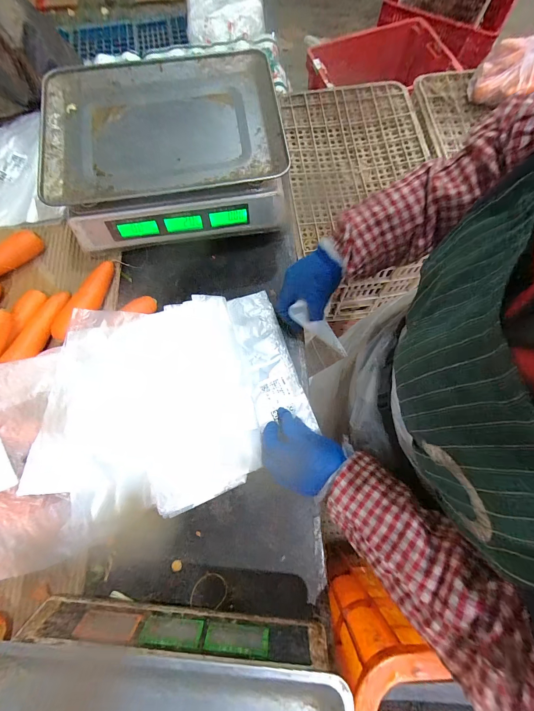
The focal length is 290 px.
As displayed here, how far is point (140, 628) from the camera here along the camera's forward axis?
0.305 meters

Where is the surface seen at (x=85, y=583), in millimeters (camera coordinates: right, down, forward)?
(-221, 279, 356)

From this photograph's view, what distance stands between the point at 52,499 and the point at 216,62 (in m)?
0.619

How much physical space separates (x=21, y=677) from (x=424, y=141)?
120.2 cm

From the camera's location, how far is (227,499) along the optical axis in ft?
1.261

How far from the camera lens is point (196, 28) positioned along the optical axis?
1070 mm

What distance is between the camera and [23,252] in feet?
1.430

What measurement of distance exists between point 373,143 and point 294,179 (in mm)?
249

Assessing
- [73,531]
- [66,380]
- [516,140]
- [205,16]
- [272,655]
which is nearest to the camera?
[516,140]

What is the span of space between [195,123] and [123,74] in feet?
0.385

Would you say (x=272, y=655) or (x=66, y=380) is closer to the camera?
(x=272, y=655)

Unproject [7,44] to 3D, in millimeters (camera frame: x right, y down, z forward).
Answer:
(-372, -446, 418)

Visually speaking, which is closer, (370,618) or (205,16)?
(370,618)

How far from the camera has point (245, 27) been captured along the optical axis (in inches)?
41.24

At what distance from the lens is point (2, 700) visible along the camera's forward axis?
0.831ft

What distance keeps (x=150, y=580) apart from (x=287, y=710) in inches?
7.74

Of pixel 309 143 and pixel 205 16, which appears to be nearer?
pixel 309 143

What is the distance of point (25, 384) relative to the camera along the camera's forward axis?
1.122 ft

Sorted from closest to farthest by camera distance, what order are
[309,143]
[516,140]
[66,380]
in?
[516,140]
[66,380]
[309,143]

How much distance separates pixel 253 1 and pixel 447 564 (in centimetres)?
161.5

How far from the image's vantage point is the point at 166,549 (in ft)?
1.211

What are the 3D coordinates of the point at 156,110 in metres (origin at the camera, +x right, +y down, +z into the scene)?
(-0.155, -0.346, 0.411)

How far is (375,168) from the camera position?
78.8 centimetres
